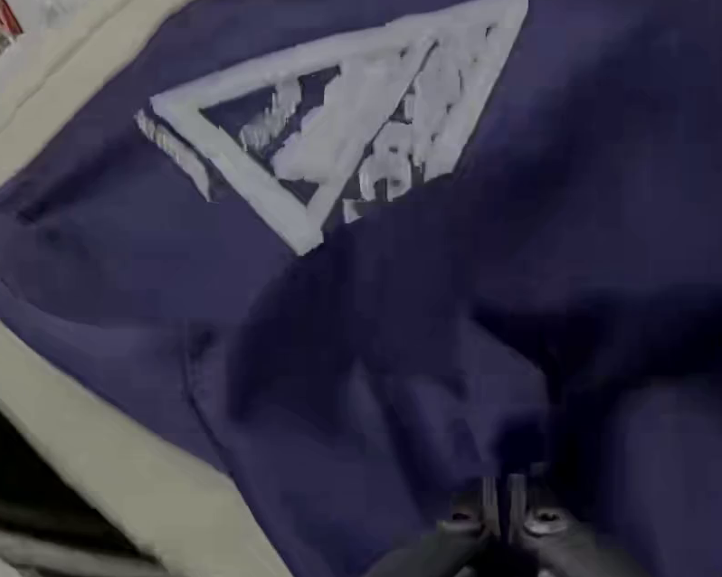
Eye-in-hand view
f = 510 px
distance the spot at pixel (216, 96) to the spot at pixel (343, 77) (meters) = 0.102
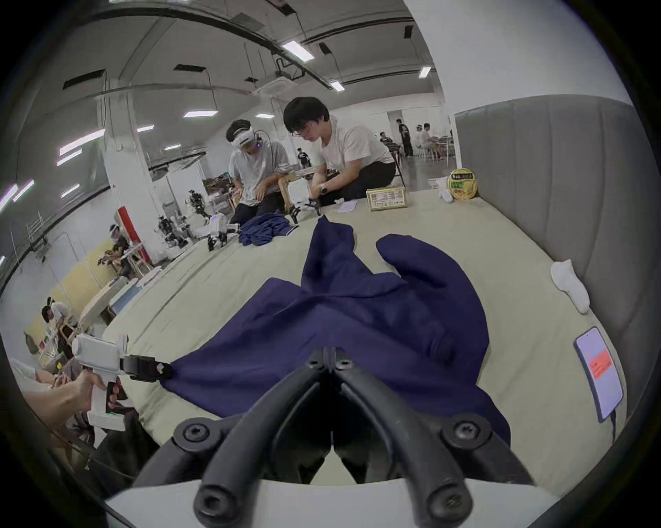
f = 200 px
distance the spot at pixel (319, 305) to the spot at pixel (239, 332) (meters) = 0.179
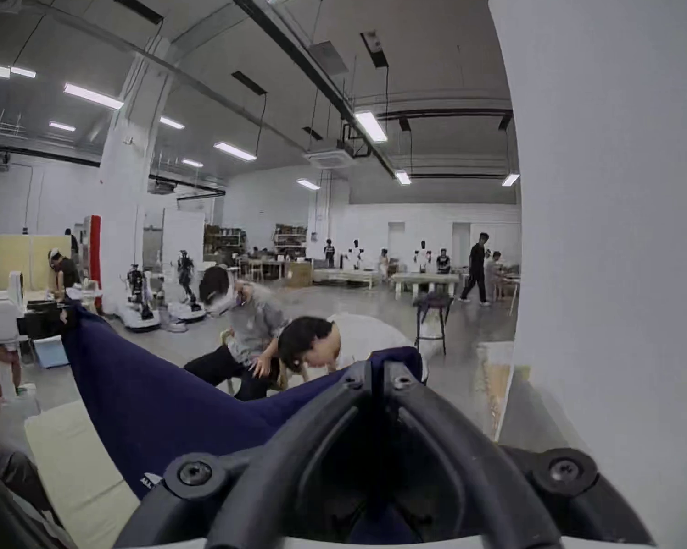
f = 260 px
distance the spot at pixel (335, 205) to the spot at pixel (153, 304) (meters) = 7.068
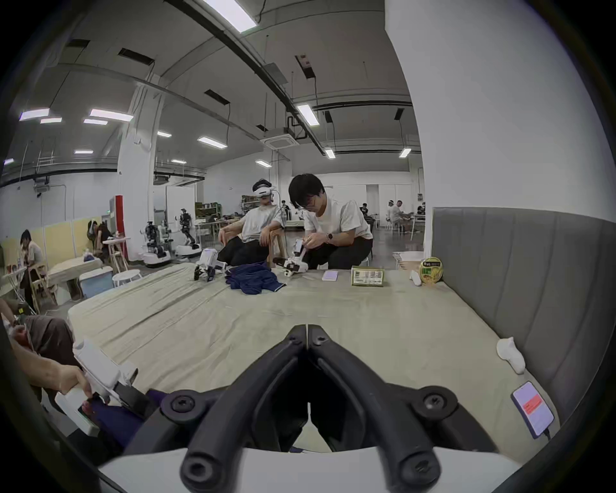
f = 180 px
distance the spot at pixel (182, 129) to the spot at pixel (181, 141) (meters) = 1.180
